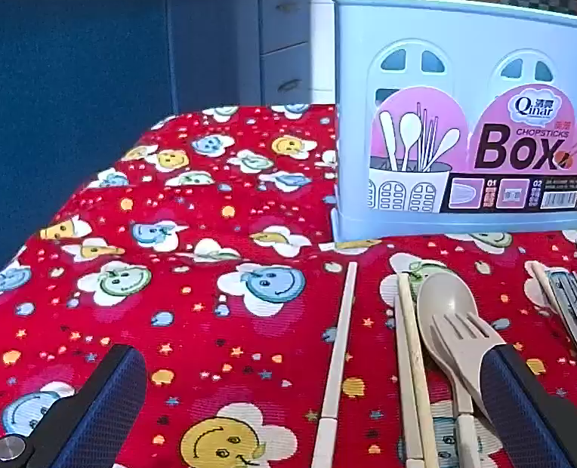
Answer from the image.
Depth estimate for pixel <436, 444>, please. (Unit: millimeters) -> About 137 millimeters
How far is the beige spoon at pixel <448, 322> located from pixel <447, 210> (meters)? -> About 0.080 meters
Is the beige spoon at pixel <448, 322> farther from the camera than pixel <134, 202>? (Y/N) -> N
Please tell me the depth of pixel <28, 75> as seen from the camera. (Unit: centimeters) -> About 50.3 centimeters
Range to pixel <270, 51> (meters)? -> About 1.168 meters
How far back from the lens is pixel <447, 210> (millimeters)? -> About 244 millimeters
